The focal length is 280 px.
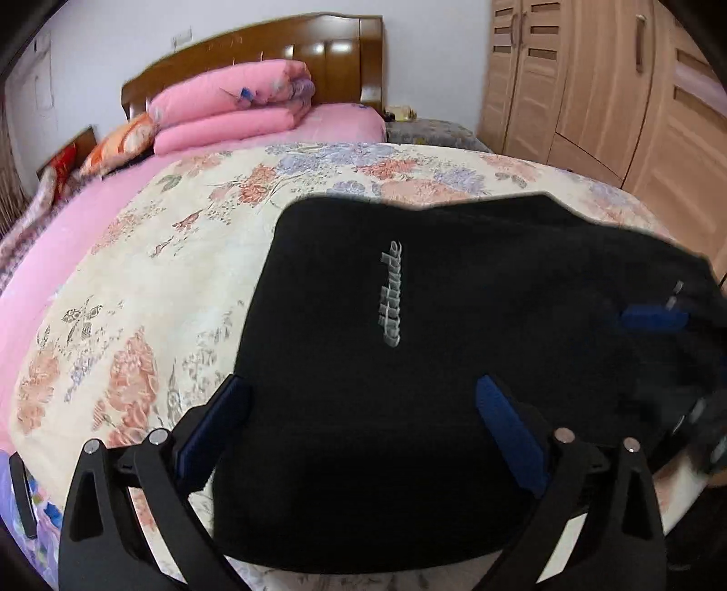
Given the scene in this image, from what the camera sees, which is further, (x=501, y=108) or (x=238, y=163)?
(x=501, y=108)

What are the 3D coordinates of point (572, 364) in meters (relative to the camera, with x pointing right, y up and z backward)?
(0.118, -0.036, -0.122)

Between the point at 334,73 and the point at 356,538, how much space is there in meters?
1.64

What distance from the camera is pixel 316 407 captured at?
0.356ft

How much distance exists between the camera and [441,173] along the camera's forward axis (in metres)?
0.34

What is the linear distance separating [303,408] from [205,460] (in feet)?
0.16

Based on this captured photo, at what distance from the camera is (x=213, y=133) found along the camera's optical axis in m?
0.83

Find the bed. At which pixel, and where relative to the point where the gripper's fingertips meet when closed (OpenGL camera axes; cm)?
[136, 282], offset (-22.4, 5.3, -8.2)

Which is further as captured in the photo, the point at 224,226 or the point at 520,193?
the point at 520,193

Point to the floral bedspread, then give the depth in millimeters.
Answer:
[181,255], 237 millimeters

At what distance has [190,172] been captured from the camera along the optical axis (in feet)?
1.25

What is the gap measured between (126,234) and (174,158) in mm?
811

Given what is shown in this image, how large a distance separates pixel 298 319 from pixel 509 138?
1446 mm

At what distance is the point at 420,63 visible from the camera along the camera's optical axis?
115.6cm

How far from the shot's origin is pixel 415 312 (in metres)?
0.14

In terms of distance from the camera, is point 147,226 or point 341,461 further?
point 147,226

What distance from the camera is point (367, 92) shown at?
4.001 feet

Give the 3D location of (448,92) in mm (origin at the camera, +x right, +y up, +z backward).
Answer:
(519, 1248, -1283)

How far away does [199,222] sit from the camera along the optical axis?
277mm
